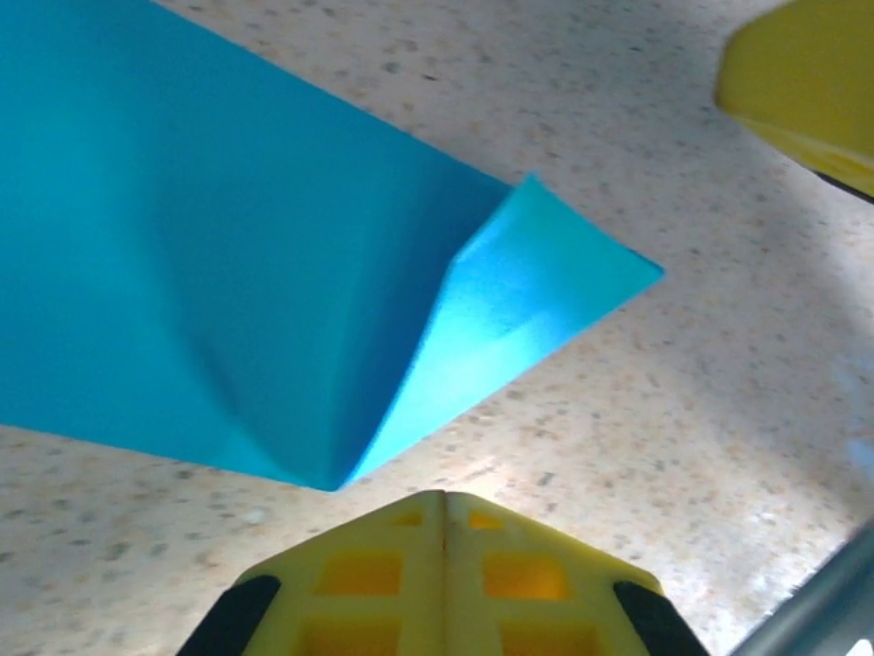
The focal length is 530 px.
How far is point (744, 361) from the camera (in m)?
0.21
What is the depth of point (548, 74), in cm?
17.3
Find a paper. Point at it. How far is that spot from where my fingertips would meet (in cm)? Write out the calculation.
Where the fingertips would meet: at (444, 522), depth ≈ 9.3 cm
Paper: at (246, 260), depth ≈ 13.2 cm
Ahead = object depth − fingertip depth = 13.2 − 9.3 = 3.9 cm
Right of the fingertips ≈ -4.8 cm
Down from the fingertips ≈ -5.1 cm
Straight-line distance = √(ahead² + right² + down²) = √(3.9² + (-4.8)² + (-5.1)²) = 8.0 cm
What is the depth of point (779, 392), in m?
0.21
